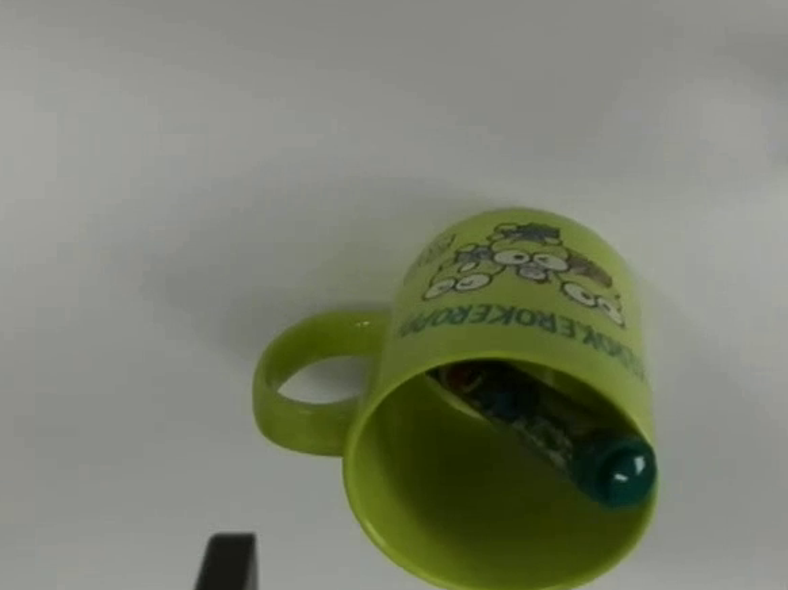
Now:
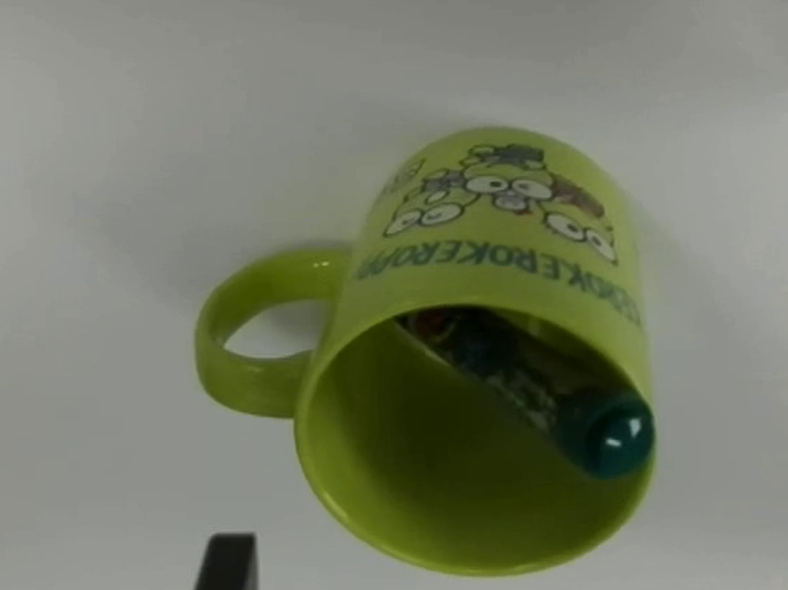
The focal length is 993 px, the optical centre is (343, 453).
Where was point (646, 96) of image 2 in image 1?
[648, 182]
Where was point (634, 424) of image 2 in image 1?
[639, 461]
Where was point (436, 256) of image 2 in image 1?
[470, 317]
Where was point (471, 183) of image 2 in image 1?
[498, 256]
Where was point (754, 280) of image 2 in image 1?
[744, 339]
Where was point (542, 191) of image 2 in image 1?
[559, 264]
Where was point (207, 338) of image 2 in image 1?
[264, 386]
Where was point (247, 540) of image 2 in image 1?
on the gripper
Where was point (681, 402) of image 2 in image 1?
[681, 445]
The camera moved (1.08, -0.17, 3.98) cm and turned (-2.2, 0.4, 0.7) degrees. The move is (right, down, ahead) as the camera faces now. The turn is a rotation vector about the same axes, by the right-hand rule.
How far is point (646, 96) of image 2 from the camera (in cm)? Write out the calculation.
Match in image 1: (648, 182)
Lens distortion: small
With the camera's turn undone = (648, 182) rotated by (2.2, -0.4, -0.7) degrees = (640, 137)
Disparity in y = 137 − 96 = 41 px
Pixels from centre = 137 − 453 = -316 px
Depth = (focal length × move down − pixels from centre × move ahead) / disparity = (993 × (-0.17) − (-316) × 3.98) / 41 = (-168.81 − (-1257.68)) / 41 = 1088.87 / 41 = 26.6 cm
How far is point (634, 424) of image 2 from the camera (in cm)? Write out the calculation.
Match in image 1: (639, 461)
Lens distortion: small
With the camera's turn undone = (639, 461) rotated by (2.2, -0.4, -0.7) degrees = (631, 419)
Disparity in y = 419 − 424 = -5 px, too small to triangulate
Depth by eye ≈ 21.0 cm
